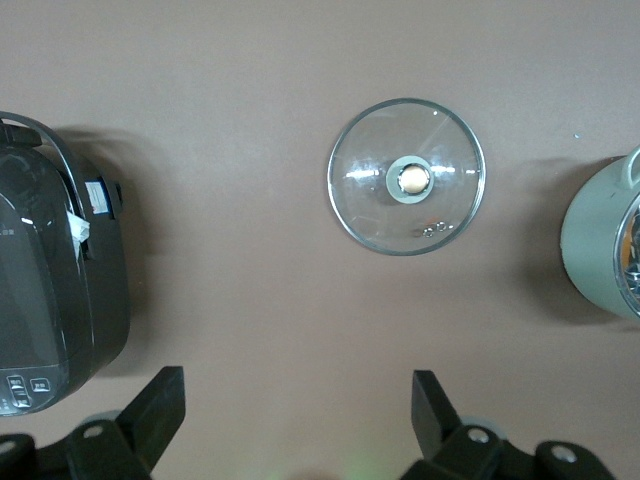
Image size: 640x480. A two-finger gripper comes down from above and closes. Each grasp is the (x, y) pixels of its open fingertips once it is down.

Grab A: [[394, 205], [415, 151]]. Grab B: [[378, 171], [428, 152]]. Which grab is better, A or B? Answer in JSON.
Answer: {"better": "A", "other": "slips"}

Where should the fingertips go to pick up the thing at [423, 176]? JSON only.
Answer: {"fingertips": [[408, 150], [408, 209]]}

